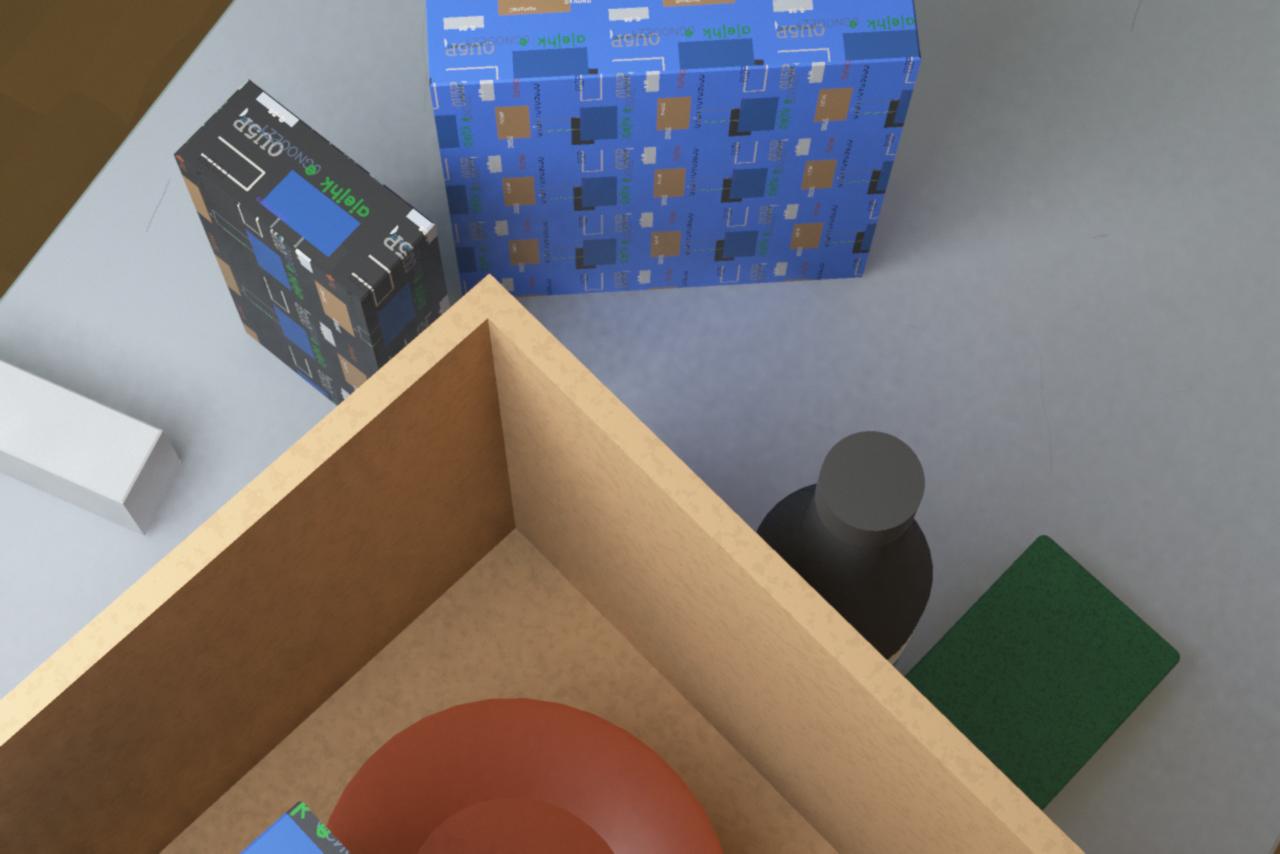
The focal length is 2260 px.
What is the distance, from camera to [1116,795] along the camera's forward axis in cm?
84.8

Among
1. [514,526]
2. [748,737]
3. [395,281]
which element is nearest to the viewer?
[395,281]

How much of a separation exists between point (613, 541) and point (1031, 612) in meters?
0.181

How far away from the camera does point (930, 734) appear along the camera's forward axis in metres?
0.632

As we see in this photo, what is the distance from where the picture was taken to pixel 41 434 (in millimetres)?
843

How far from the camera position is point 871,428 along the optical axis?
895mm

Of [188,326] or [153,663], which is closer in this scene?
[153,663]

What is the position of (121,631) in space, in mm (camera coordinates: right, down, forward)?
(-147, 58, 638)

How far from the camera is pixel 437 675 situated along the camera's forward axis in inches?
33.71

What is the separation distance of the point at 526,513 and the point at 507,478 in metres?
0.027

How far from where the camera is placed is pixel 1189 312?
913mm

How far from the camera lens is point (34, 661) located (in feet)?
2.818

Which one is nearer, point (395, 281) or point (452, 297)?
point (395, 281)

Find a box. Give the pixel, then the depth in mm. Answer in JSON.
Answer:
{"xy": [666, 138], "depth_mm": 785}

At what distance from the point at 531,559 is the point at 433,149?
0.596 feet

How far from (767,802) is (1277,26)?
15.68 inches

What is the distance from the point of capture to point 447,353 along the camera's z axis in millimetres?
667

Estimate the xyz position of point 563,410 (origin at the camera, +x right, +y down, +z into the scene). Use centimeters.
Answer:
(-2.3, -0.5, 68.0)
